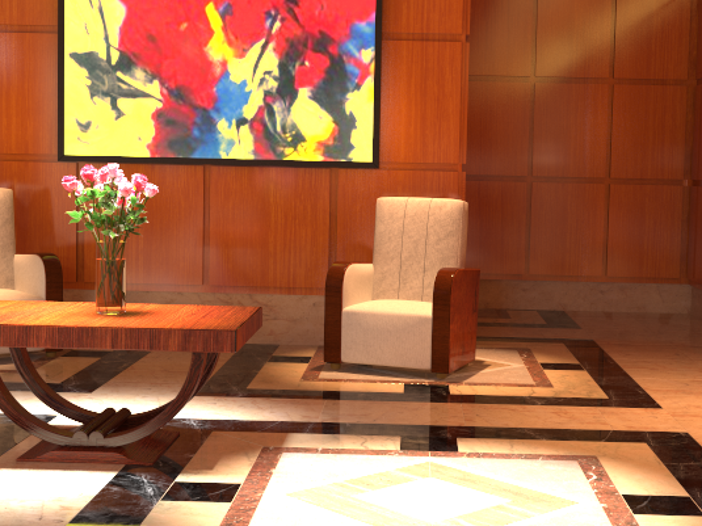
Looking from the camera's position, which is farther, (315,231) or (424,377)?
(315,231)

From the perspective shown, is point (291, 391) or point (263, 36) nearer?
point (291, 391)

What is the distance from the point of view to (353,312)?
6.42m

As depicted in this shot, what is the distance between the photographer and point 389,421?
5226 millimetres

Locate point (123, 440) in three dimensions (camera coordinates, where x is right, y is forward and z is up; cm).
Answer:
(-86, 446, -67)

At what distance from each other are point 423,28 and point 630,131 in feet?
9.24

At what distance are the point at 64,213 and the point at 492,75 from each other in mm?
3712

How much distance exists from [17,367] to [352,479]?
1.53 meters

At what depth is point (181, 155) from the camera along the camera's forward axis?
7246 millimetres

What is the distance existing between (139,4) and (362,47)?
1.40m

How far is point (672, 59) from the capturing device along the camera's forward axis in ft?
30.2

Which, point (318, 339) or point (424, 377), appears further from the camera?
point (318, 339)

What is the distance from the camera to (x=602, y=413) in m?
5.47

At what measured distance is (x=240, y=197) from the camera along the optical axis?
7.31 metres

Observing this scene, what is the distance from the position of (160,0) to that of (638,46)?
13.2ft

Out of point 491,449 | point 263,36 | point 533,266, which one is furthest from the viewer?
point 533,266

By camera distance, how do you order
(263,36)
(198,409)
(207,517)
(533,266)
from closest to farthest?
(207,517), (198,409), (263,36), (533,266)

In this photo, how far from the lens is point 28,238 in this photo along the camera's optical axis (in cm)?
741

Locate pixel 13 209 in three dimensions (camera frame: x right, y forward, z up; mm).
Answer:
(-2121, 7397, 340)

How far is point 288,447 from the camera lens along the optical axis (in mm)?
4715

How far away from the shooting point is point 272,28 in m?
7.15

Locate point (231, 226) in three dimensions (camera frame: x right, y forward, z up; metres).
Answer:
(-0.75, 7.33, 0.23)

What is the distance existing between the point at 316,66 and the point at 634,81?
328 centimetres
